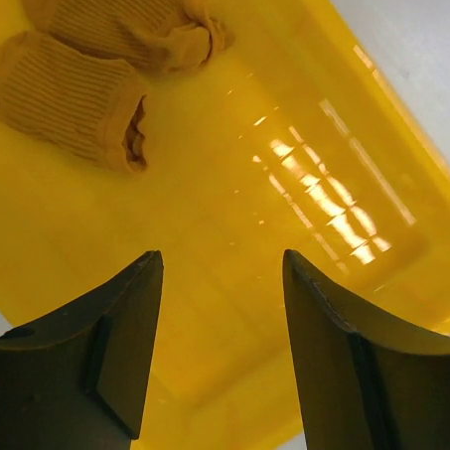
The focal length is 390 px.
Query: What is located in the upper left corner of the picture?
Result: It is ribbed, brownish-orange fabric that resembles a pair of socks.
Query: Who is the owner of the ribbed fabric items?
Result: Cannot tell from the photo.
Query: Tell me the along-axis distance from the gripper's tips to the yellow tray at pixel <413, 152>.
Result: Approx. 7.5 centimetres.
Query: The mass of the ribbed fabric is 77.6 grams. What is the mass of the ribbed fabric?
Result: The mass of the ribbed fabric is 77.6 grams.
Query: Can you confirm the jaws are lined up with the yellow tray at pixel <413, 152> to within 4 centimetres? Yes or no?
Result: No.
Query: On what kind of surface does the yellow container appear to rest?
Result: A pale grey or white surface.
